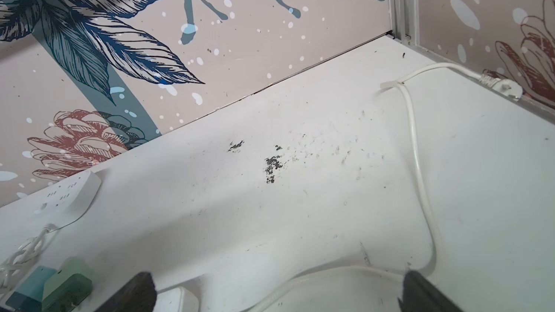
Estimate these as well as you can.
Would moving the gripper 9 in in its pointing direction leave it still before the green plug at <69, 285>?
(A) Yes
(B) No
(B)

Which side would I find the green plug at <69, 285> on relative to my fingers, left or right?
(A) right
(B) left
(B)

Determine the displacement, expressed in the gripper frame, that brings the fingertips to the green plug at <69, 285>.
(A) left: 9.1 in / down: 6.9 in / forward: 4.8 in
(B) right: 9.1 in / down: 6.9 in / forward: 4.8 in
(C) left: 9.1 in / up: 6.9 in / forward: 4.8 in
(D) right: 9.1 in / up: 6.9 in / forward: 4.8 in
(A)

